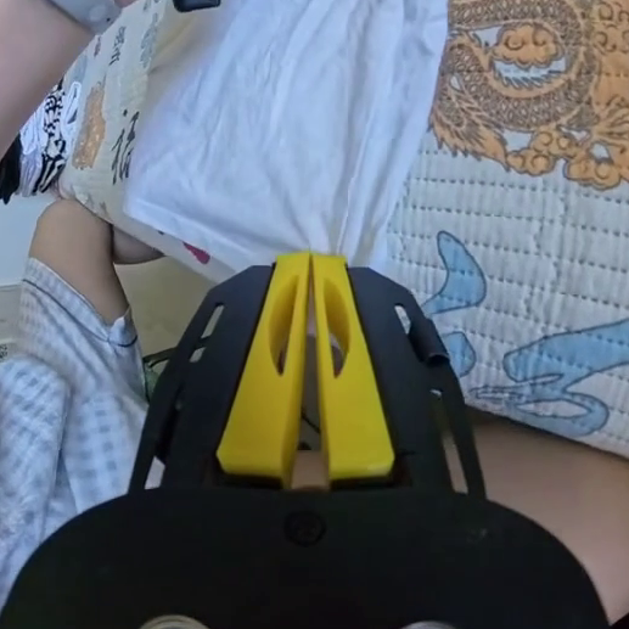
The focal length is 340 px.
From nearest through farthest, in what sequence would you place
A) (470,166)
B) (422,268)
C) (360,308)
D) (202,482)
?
(202,482)
(360,308)
(470,166)
(422,268)

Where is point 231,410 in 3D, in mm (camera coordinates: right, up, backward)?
(-18, -21, -72)

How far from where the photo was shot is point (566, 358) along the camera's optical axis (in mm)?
111

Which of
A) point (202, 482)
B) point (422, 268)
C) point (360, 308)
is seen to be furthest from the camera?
point (422, 268)

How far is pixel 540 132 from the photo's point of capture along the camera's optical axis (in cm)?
10.3

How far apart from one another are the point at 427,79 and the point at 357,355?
12.9 cm

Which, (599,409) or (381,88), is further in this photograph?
(381,88)

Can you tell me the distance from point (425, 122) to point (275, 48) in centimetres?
10.5

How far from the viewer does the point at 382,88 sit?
0.443ft

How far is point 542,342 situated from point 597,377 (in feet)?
0.088

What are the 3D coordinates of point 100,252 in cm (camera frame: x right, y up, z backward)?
(-35.2, 9.2, -48.9)

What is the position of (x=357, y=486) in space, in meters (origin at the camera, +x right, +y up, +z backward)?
(0.008, -0.034, -0.064)

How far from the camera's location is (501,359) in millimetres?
133

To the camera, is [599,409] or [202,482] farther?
[599,409]

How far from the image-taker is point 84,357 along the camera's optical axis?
0.352 m

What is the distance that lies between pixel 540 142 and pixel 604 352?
0.083 metres

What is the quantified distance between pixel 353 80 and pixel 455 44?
0.176ft

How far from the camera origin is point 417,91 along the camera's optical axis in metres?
0.130

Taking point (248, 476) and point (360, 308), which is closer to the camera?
point (248, 476)

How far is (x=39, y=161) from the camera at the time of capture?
0.483 m

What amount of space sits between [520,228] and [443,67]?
0.079 metres

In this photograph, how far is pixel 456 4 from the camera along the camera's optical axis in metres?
0.105

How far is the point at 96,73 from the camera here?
41.0 cm
